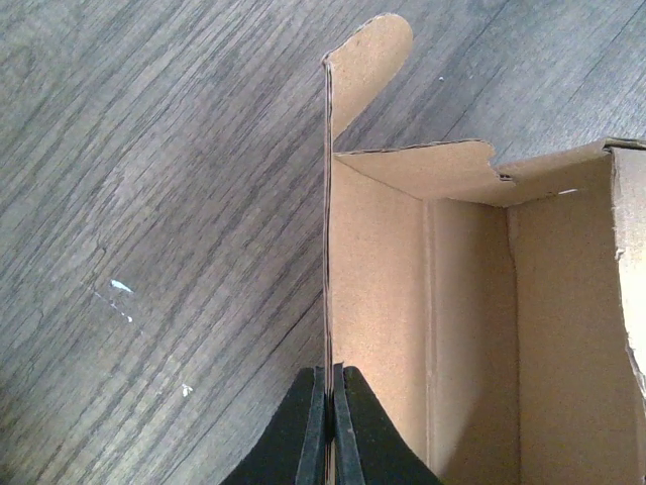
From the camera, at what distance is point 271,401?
20.7 cm

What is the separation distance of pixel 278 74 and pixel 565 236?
6.32 inches

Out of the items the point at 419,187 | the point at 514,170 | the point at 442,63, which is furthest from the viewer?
the point at 442,63

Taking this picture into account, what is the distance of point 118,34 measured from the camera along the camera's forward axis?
0.677 feet

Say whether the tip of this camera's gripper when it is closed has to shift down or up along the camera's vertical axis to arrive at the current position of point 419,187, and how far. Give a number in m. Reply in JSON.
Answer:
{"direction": "up", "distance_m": 0.063}

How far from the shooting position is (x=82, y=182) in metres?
0.20

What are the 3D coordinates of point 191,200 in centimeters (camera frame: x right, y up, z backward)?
(-7.1, 2.4, -20.7)

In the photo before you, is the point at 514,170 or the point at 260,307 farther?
the point at 260,307

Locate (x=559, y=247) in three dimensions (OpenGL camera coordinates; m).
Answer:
(0.099, 0.000, -0.168)

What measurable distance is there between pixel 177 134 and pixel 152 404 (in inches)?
5.56

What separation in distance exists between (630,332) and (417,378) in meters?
0.10

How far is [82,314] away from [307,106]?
0.16 meters

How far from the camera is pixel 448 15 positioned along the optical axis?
0.22 m

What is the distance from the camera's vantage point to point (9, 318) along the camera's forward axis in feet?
0.66

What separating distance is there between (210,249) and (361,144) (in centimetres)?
9.7

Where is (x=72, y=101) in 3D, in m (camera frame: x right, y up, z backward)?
(-0.133, 0.075, -0.204)

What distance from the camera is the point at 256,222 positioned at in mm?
209

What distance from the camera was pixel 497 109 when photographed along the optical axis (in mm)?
217

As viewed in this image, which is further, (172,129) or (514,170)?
(172,129)

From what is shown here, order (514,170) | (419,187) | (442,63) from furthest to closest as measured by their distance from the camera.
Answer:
(442,63)
(419,187)
(514,170)

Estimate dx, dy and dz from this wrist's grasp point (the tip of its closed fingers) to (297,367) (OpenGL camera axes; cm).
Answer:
(-1.6, -2.9, -11.3)

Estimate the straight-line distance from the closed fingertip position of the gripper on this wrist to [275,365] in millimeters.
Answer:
119

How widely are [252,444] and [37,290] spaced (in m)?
0.14

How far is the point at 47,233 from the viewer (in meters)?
0.20

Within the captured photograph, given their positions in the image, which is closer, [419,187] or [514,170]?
[514,170]

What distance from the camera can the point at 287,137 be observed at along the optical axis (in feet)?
0.69

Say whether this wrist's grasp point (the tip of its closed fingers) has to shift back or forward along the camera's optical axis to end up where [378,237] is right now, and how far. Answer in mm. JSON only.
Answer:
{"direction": "forward", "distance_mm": 98}
